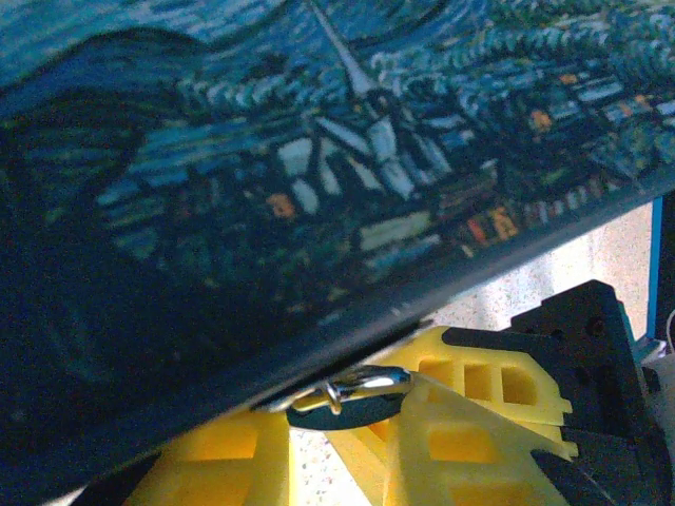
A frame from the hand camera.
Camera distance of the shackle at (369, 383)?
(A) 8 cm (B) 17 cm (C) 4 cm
A
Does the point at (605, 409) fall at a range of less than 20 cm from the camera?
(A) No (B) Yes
B
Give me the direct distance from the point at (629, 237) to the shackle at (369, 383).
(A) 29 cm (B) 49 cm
B
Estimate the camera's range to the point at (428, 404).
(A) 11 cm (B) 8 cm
B
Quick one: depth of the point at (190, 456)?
6 cm
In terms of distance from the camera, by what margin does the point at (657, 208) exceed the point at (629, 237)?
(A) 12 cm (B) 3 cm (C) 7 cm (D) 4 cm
C
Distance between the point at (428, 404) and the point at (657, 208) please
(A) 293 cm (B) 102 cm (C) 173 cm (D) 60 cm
D
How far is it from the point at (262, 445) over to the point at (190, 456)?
1 cm
